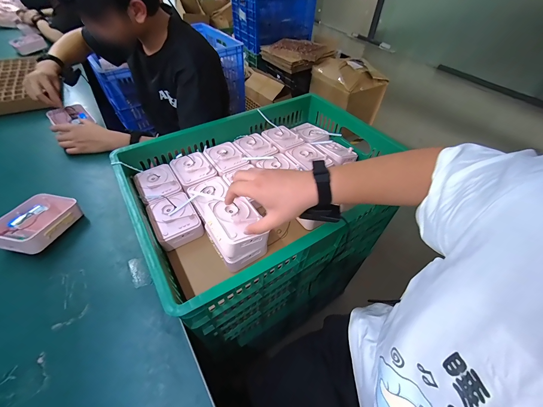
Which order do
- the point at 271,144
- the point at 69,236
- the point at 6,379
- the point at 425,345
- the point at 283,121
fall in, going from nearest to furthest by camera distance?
the point at 425,345, the point at 6,379, the point at 69,236, the point at 271,144, the point at 283,121

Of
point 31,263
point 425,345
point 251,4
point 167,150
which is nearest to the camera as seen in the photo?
point 425,345

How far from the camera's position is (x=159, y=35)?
0.667m

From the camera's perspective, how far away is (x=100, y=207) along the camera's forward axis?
0.588 m

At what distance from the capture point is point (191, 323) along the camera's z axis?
0.423 meters

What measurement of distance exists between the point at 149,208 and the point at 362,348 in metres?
0.539

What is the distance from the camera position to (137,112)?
1.069 meters

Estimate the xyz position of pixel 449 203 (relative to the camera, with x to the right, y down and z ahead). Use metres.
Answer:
(0.219, 0.000, 0.296)

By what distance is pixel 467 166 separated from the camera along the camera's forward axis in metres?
0.314

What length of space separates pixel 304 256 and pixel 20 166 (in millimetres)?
767

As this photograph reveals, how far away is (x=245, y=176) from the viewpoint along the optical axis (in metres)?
0.421

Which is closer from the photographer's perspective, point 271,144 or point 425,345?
point 425,345

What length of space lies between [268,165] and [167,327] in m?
0.450

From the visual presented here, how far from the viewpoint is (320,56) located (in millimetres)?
1870

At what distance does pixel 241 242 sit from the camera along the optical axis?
454 mm

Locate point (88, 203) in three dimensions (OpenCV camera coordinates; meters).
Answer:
(-0.451, -0.001, 0.592)

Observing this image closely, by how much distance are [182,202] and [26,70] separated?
38.35 inches

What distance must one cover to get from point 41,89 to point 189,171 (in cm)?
49.0

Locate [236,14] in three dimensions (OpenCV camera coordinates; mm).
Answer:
(-299, -1616, 2058)

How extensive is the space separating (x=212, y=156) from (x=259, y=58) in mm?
1772

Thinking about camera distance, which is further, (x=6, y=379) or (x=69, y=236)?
(x=69, y=236)

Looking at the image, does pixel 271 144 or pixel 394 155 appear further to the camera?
pixel 271 144

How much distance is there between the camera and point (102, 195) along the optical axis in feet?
2.005
